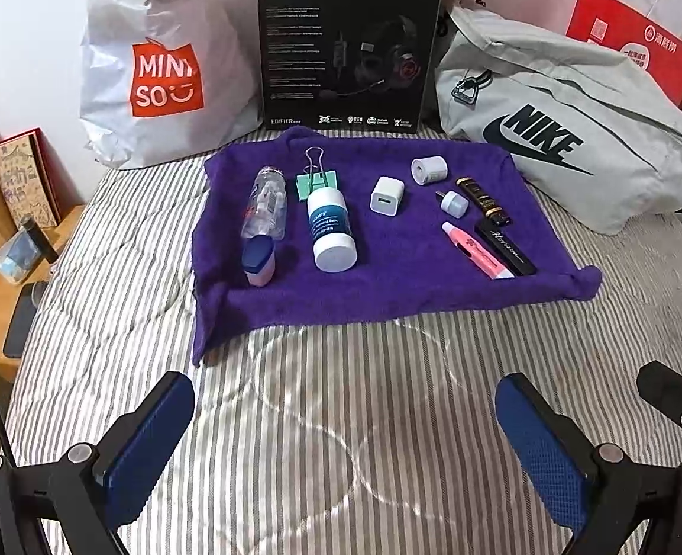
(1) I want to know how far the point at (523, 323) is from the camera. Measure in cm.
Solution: 29.8 centimetres
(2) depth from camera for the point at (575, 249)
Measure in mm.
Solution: 358 millimetres
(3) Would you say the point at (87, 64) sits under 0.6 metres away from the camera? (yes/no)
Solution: yes
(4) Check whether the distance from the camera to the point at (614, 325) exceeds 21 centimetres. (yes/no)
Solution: yes
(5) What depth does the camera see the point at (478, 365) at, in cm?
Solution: 27.5 centimetres
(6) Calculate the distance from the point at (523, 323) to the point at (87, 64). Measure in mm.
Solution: 545 millimetres
